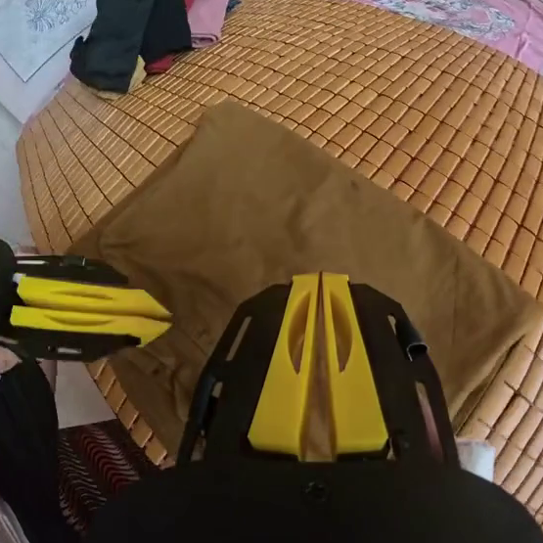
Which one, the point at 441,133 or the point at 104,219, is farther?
the point at 104,219

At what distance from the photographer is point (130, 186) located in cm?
34.6

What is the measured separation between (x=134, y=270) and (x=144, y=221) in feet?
0.201

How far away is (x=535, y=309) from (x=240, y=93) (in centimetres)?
46.4

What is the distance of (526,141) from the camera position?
0.233 meters

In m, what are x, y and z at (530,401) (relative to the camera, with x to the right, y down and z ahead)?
(0.228, 0.120, 0.156)

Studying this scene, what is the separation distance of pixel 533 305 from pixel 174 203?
1.304 feet

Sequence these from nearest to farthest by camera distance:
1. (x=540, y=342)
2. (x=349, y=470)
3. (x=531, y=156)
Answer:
(x=349, y=470) → (x=540, y=342) → (x=531, y=156)

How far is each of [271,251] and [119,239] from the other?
19.6 cm

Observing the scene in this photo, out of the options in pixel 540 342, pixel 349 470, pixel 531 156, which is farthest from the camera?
pixel 531 156

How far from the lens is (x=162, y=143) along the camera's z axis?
1.170ft

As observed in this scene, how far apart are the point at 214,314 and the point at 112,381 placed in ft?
0.477

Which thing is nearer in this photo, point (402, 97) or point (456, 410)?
point (456, 410)

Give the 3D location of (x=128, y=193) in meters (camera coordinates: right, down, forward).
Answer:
(-0.196, -0.104, 0.342)

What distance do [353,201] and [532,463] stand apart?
1.045 feet

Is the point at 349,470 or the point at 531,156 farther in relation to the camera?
the point at 531,156

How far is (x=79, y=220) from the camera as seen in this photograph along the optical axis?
0.353 meters

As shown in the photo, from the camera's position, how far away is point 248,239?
0.889 ft

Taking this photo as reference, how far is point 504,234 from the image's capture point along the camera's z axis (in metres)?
0.212

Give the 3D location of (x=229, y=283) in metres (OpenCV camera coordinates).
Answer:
(-0.040, 0.011, 0.261)

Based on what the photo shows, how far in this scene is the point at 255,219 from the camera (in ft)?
0.906

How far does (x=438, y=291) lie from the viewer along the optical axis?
21.0 cm

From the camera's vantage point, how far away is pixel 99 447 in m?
0.405
